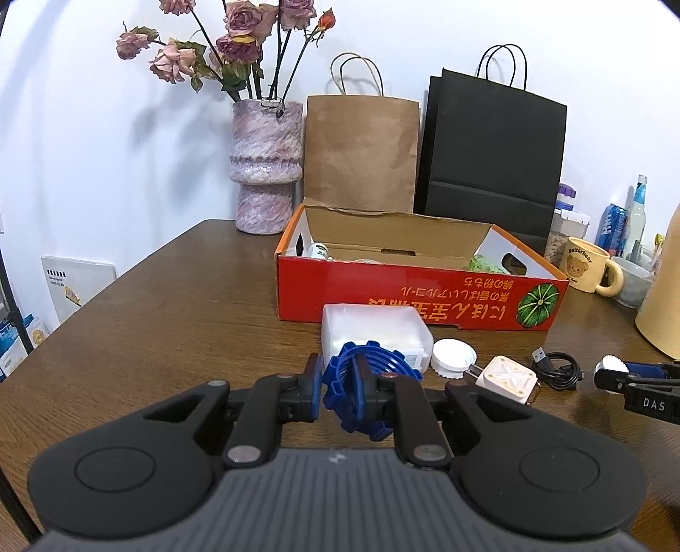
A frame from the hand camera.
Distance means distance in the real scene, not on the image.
> How far is it from the point at (179,237) over to the point at (101,316)? Write numbers in words.
two hundred sixty-seven millimetres
> Looking at this photo, what's the depth of the blue gear? Write numbers in words.
one hundred thirty-six millimetres
